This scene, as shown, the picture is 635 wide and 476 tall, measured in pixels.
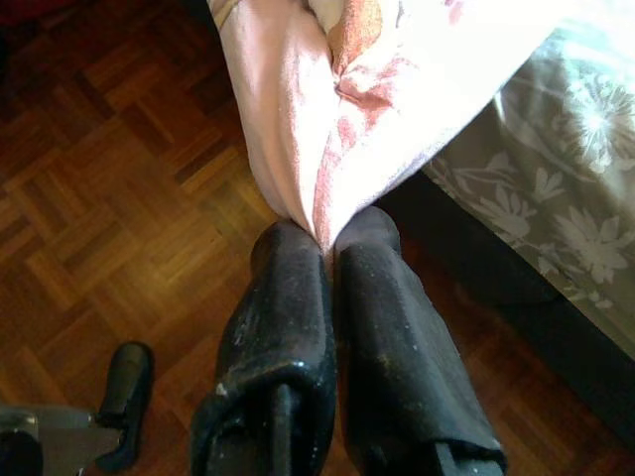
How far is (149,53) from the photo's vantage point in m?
0.86

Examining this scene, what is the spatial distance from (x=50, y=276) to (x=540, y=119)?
2.635ft

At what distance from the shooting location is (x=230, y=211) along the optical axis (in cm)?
75.0

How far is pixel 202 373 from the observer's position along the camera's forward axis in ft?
2.23

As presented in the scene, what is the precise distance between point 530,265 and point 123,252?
0.67 meters

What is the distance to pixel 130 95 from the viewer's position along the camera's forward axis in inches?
32.83

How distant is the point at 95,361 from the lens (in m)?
0.69

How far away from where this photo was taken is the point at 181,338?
2.278 ft

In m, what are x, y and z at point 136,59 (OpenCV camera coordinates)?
(-0.384, -0.382, 0.857)

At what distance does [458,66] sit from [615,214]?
1.167 feet

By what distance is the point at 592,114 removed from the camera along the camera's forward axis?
33.9 centimetres

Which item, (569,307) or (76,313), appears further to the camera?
(76,313)

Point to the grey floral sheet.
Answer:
(556, 198)

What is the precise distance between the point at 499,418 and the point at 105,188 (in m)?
0.85

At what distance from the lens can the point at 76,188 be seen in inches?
30.37

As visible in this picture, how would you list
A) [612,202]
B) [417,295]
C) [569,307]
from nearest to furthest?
[417,295]
[612,202]
[569,307]

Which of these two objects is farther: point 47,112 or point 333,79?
point 47,112

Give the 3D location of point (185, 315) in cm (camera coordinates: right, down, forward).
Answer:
(-22.9, 14.3, 70.5)
